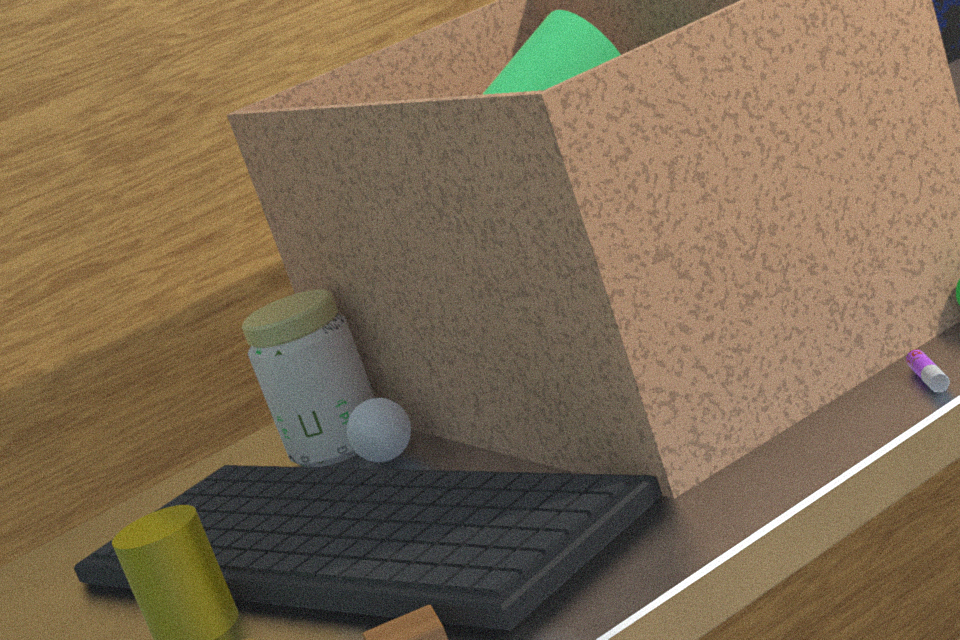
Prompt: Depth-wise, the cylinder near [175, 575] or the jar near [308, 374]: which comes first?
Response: the cylinder

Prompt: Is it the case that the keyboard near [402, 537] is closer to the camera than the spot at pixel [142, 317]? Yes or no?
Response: yes

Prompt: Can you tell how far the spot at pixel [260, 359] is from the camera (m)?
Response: 1.094 metres

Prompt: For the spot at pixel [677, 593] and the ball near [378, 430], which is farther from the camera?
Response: the ball near [378, 430]

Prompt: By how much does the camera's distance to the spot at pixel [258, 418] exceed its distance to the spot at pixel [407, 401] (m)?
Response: 0.365 metres

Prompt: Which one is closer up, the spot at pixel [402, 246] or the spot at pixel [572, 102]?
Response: the spot at pixel [572, 102]

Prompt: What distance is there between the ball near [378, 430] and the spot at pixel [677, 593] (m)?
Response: 0.311 metres

